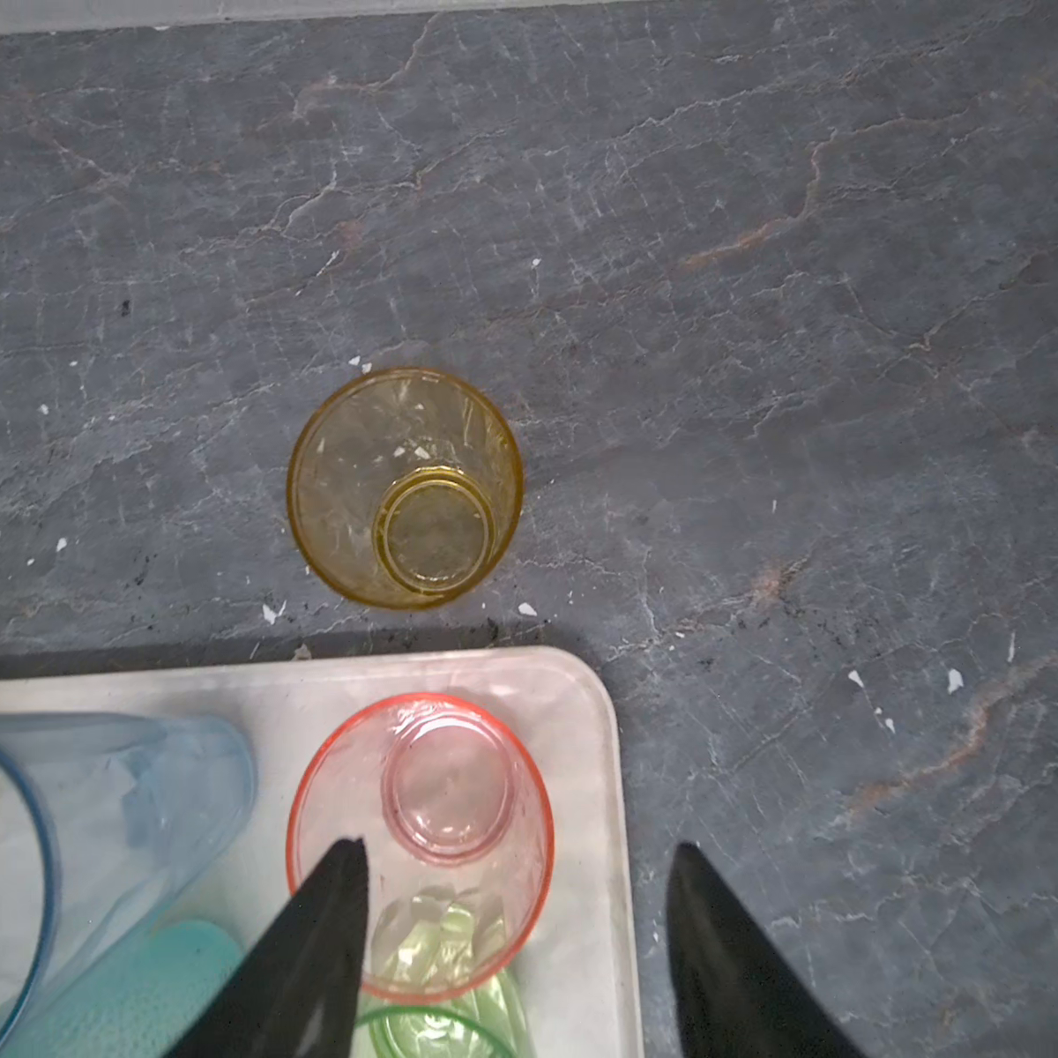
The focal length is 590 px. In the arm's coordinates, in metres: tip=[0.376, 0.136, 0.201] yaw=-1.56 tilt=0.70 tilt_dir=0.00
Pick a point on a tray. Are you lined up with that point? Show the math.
Tray: pixel (538, 689)
Where the gripper would land if lowered vertically: (523, 746)
Gap right in the image: about 0.006 m
Gap up in the image: about 0.024 m
Image right, in the arm's axes = (cos(yaw), sin(yaw)) = (cos(-1.56), sin(-1.56)) = (0.011, -1.000)
Image up, in the arm's axes = (-sin(yaw), cos(yaw)) = (1.000, 0.011)
Move = gap right * image right + gap up * image up = 0.006 * (0.011, -1.000) + 0.024 * (1.000, 0.011) = (0.024, -0.006) m
Goal = tip + move = (0.376, 0.136) + (0.024, -0.006) = (0.400, 0.130) m
Distance to move = sqrt(0.024^2 + (-0.006)^2) = 0.025 m
Lined up (within 0.02 m)? 0.025 >= 0.02, so no
